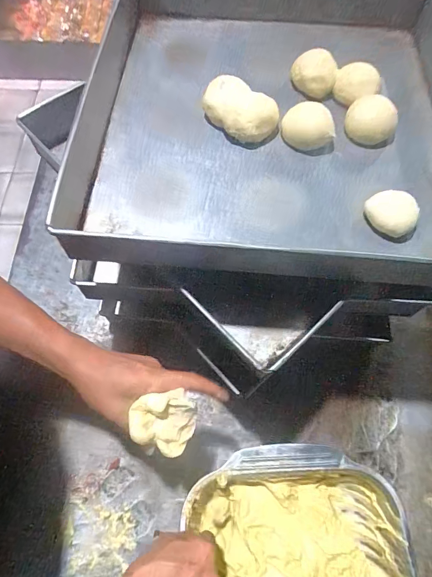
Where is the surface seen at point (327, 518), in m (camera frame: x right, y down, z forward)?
(0.145, 0.297, 0.451)

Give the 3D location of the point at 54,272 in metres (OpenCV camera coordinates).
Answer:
(-0.289, -0.028, 0.624)

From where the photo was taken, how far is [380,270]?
1.167 ft

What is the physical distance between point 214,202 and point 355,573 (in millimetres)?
465

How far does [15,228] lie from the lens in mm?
1571

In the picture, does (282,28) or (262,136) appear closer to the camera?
(262,136)

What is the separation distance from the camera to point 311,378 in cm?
53.3

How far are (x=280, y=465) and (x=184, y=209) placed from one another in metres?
0.339

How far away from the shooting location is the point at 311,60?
1.477ft

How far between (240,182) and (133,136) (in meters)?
0.157

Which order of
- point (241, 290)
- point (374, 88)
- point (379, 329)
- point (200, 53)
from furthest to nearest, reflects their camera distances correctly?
point (200, 53), point (379, 329), point (374, 88), point (241, 290)

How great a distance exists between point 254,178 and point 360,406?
0.371 metres

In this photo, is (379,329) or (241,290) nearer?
(241,290)

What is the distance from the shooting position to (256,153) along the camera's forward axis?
43.3 cm

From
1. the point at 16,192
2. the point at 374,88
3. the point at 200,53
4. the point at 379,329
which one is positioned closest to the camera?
the point at 374,88

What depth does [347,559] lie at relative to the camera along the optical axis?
41.9cm

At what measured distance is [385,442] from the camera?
1.683 feet

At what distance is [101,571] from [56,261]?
47.2 cm

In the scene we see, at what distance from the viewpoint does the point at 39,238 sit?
0.660 meters

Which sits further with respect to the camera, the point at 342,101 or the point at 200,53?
the point at 200,53

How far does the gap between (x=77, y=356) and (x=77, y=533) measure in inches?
10.66

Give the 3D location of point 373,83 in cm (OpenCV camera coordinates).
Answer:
(19.9, -25.8, 43.9)

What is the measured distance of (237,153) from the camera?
42.8cm
